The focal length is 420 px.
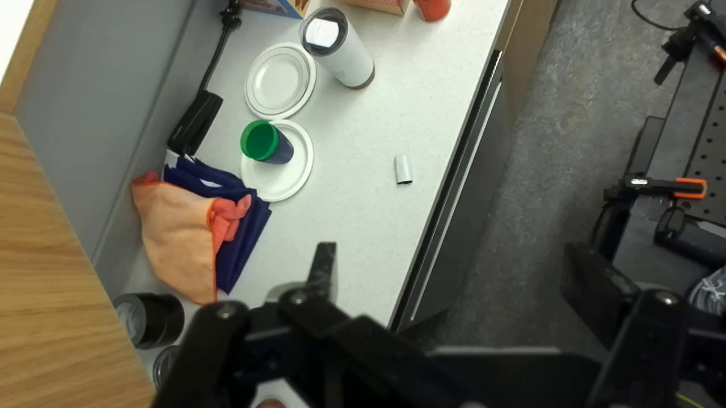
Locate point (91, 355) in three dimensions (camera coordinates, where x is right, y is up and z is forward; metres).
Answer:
(-0.181, -0.098, 0.274)

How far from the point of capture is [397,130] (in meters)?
0.776

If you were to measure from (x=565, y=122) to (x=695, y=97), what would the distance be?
0.833 meters

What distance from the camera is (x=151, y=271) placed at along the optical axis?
0.898 metres

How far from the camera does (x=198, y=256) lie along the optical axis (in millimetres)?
799

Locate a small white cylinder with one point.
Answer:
[402,169]

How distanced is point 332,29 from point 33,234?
53.5 cm

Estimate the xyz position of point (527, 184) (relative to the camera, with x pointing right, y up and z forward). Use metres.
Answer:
(0.564, 0.075, 1.447)

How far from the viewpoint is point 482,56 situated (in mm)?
739

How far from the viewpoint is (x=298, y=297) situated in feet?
0.377

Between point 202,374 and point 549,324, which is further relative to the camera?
point 549,324

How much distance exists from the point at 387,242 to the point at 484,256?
0.810 m

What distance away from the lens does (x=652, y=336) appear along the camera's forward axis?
91 mm

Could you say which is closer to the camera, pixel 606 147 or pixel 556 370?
pixel 556 370

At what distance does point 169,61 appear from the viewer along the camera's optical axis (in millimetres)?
887

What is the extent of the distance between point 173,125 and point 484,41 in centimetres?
68.9

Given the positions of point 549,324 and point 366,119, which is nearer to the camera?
point 366,119

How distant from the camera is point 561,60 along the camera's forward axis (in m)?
1.480
